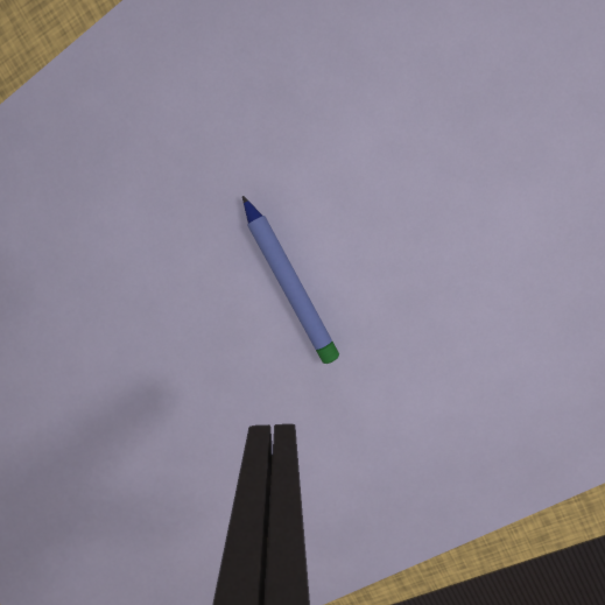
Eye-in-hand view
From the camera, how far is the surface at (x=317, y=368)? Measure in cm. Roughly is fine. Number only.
22

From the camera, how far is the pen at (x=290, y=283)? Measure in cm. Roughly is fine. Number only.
20

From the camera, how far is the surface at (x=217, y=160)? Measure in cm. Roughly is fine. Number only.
20

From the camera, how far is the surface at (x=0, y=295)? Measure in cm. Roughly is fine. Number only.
23

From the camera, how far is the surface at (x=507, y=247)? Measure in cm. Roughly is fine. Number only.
19

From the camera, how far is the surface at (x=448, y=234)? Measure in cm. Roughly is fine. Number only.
20

